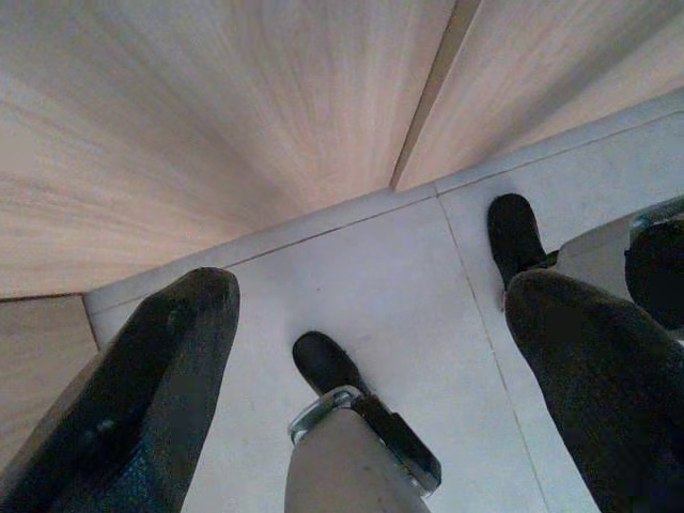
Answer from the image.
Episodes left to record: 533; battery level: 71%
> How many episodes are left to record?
There are 533 episodes left to record.
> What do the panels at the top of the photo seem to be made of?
Wood or wood-effect board
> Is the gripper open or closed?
Open
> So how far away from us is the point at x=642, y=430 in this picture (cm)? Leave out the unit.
6.1
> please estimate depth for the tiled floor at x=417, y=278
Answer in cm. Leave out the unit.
66.1
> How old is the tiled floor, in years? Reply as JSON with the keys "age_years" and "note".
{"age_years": null, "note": "The photo can't show how old the floor is."}
